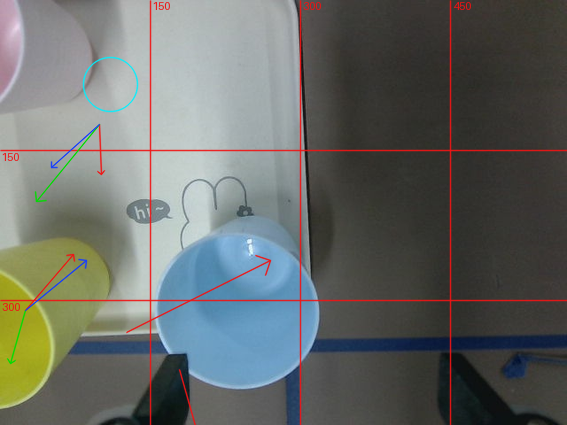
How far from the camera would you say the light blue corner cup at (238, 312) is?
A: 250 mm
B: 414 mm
A
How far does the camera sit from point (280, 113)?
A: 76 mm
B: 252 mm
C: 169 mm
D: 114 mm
B
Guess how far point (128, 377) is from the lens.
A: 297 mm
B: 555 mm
A
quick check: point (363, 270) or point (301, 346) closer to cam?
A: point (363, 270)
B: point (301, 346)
B
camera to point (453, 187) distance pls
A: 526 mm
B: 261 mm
B
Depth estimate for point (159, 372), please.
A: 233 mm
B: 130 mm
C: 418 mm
B
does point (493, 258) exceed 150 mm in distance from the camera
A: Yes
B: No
A
